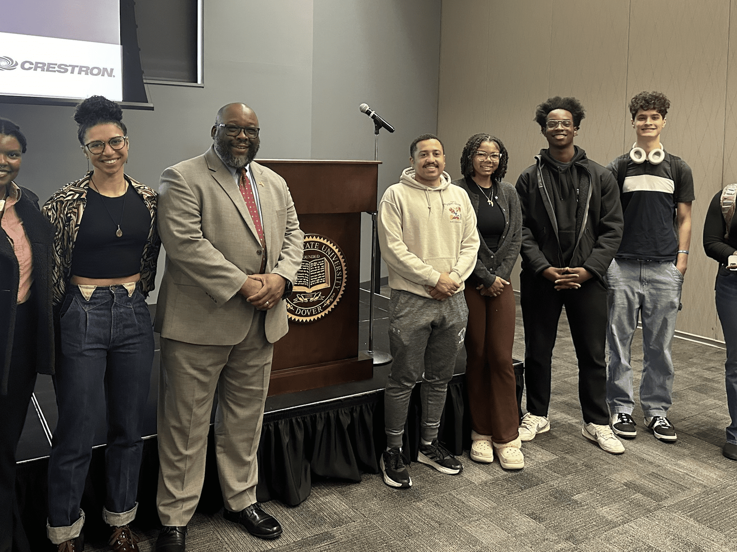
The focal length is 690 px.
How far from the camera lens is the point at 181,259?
214 centimetres

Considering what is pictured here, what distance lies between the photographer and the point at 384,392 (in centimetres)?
290

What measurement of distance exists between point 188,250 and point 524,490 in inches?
66.6

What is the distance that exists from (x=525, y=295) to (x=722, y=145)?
284 centimetres

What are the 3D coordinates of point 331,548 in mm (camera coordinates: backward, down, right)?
(-2347, 934, -126)

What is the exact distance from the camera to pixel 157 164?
16.7ft

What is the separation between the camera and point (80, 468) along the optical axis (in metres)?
2.08

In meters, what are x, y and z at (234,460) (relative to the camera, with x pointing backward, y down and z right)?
(-2.44, 0.66, -0.48)

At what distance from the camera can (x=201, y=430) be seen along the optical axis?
2304mm

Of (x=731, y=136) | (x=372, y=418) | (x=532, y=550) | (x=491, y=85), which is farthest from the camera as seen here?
(x=491, y=85)

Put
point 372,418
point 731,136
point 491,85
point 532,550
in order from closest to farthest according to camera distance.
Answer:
point 532,550, point 372,418, point 731,136, point 491,85

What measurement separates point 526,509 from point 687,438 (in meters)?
1.24

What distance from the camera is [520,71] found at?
6755 mm

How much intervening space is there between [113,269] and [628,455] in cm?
243

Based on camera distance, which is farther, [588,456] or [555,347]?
[555,347]

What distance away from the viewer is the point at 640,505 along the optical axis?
271cm

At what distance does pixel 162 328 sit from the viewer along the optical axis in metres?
2.22

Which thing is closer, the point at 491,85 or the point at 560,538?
the point at 560,538

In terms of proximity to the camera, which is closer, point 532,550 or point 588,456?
point 532,550

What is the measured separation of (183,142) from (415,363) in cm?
316

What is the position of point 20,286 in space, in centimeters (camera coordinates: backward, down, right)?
(-192, 3, -98)

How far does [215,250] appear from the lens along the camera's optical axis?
7.15ft

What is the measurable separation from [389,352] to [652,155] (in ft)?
5.25
